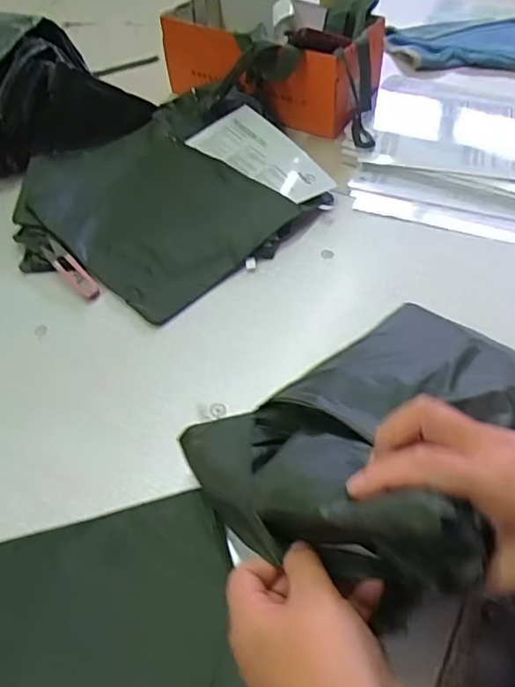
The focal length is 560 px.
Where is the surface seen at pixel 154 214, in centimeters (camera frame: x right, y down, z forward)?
(-12.7, -15.9, 68.5)

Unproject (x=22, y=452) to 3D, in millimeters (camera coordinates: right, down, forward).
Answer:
(-213, 98, 503)

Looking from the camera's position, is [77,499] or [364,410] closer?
[364,410]

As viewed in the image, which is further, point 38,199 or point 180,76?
point 180,76

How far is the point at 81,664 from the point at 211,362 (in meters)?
0.276

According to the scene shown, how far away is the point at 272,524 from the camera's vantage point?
328 mm

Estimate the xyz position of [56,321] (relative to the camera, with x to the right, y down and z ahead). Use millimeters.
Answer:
(-214, -23, 594)

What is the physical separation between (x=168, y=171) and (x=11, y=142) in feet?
0.734

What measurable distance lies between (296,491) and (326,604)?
66mm

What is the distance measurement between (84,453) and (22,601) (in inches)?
5.05

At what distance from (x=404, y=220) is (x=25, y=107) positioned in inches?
20.46

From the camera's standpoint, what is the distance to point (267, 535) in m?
0.327

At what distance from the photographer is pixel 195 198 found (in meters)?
0.681

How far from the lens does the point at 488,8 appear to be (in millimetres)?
1156

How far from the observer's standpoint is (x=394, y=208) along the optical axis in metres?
0.687

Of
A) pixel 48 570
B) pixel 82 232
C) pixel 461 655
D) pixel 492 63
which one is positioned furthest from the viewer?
pixel 492 63

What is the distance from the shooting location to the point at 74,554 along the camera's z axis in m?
0.429

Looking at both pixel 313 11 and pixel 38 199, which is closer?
pixel 38 199

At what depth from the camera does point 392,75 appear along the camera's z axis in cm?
89.6

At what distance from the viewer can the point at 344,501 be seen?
0.289 meters

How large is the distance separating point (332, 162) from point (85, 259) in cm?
35.9

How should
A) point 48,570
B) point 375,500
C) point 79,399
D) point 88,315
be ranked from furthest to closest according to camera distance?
point 88,315, point 79,399, point 48,570, point 375,500

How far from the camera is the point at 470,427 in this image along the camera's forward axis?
30.2cm
